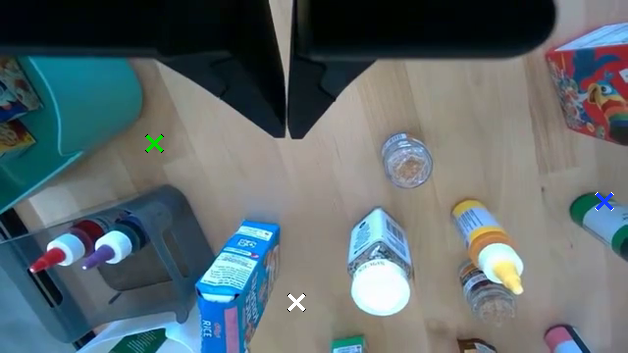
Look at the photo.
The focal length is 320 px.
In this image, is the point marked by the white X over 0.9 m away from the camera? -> no
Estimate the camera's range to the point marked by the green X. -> 0.355 m
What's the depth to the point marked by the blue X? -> 0.277 m
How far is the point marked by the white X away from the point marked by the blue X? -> 0.330 m
